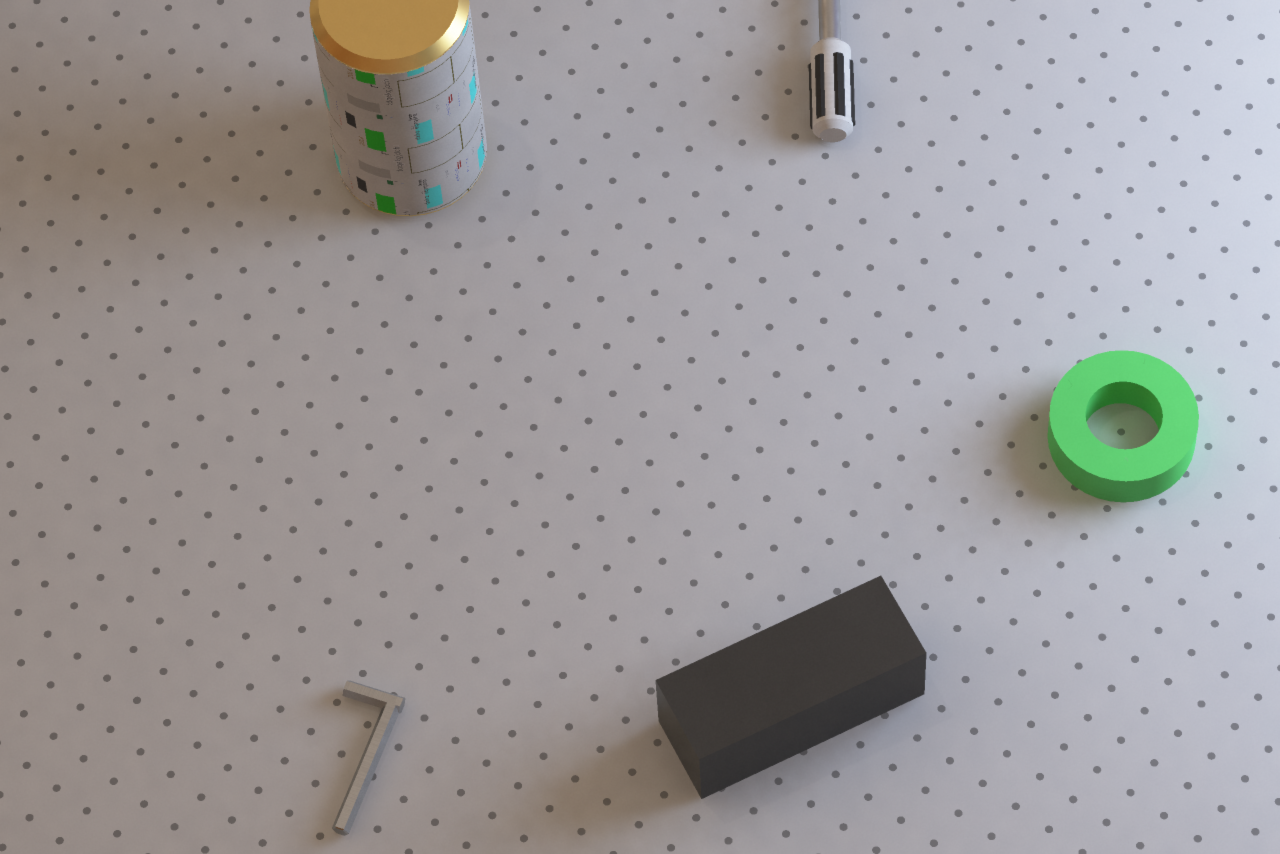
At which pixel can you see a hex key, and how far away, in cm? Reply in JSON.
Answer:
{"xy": [371, 749], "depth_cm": 183.0}

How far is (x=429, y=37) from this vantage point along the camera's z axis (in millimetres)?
1854

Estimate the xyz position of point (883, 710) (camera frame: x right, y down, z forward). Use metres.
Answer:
(0.099, 0.115, 1.834)

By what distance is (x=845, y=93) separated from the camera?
195.9 cm

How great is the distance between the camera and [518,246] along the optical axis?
1.95m

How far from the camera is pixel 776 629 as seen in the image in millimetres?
1813

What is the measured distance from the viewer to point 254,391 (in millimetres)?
1918

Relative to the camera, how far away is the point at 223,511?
74.46 inches

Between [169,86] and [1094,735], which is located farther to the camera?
[169,86]

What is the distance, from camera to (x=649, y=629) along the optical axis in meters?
1.86

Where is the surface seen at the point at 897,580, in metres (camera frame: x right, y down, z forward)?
(0.106, 0.063, 1.865)

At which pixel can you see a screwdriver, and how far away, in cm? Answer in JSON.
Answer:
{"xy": [831, 78], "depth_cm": 196.0}

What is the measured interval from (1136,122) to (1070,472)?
180mm

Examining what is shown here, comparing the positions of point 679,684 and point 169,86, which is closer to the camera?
point 679,684

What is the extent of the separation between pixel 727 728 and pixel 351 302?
0.28 meters

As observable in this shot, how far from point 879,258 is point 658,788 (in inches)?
10.37

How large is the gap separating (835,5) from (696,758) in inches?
14.77

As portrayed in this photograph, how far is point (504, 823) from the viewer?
71.65 inches
